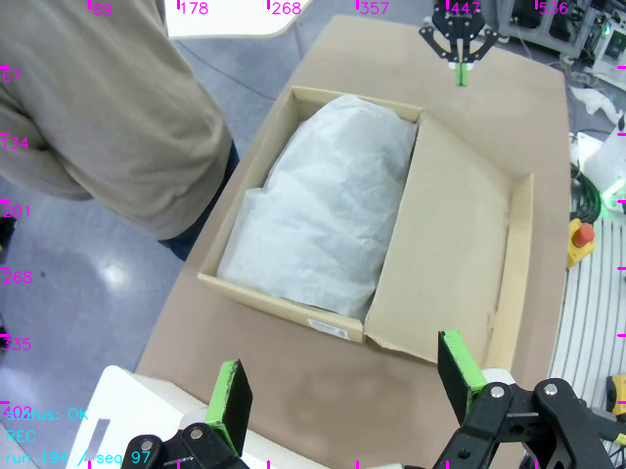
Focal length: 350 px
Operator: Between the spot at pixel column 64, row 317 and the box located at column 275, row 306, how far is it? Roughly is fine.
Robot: Around 183 centimeters
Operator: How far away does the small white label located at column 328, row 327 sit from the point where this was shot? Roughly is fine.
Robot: Around 40 centimeters
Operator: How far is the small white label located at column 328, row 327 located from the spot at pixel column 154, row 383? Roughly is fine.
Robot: Around 24 centimeters
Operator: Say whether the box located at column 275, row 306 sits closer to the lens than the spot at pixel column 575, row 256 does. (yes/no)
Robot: Yes
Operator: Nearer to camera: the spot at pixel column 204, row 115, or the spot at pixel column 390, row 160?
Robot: The spot at pixel column 390, row 160
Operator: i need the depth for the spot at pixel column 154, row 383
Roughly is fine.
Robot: Around 41 centimeters
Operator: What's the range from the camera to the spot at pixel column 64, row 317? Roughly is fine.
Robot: Around 160 centimeters
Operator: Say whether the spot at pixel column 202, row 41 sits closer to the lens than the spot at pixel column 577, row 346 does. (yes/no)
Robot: No
